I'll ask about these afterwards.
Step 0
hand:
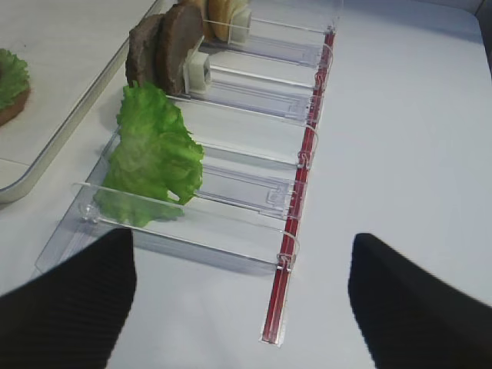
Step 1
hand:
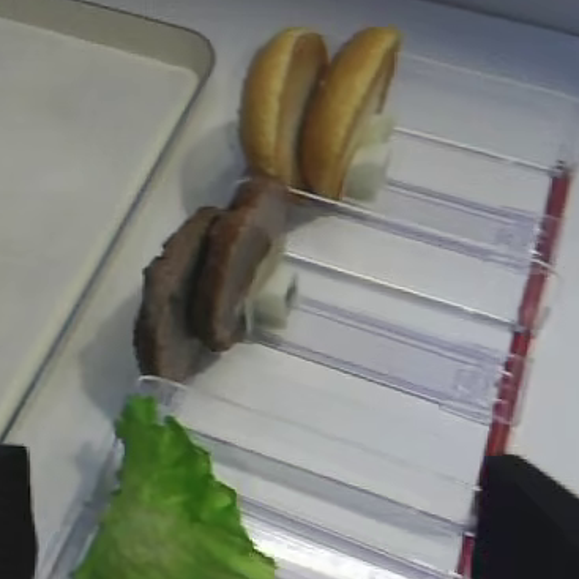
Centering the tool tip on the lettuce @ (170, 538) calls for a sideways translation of 3.7 centimeters to the left.
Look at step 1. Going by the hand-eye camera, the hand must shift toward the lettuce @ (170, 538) down.
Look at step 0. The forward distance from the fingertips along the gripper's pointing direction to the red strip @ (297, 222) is 18.2 centimeters.
